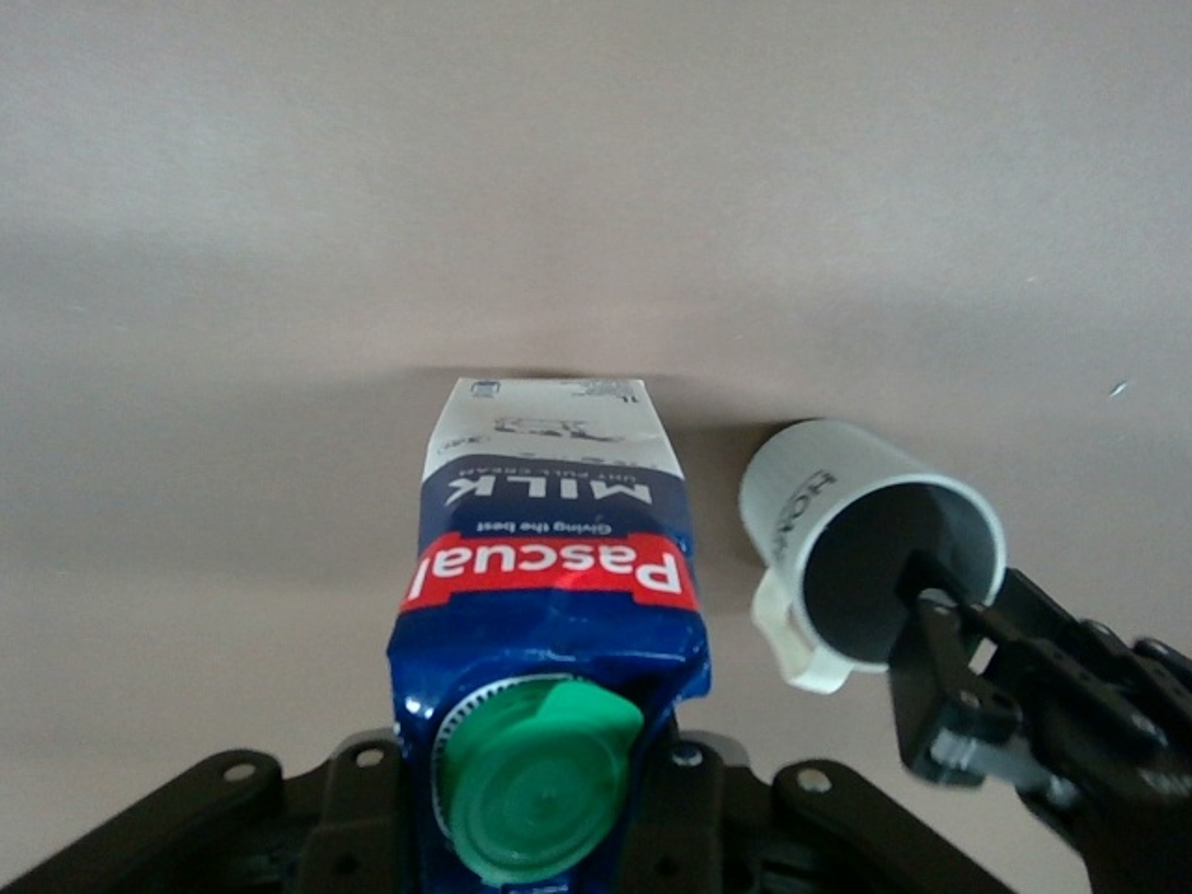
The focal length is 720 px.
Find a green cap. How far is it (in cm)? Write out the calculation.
Location: (542, 785)
Opposite edges: (434, 781), (626, 781)
Size in the image = 626 − 434 = 192 px
Actual size ≈ 3.0 cm
Depth = focal length × actual size ÷ size in the image = 720 × 3.0 ÷ 192 = 11.2 cm
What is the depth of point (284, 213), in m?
0.31
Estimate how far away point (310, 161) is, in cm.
30.6
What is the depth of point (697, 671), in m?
0.12
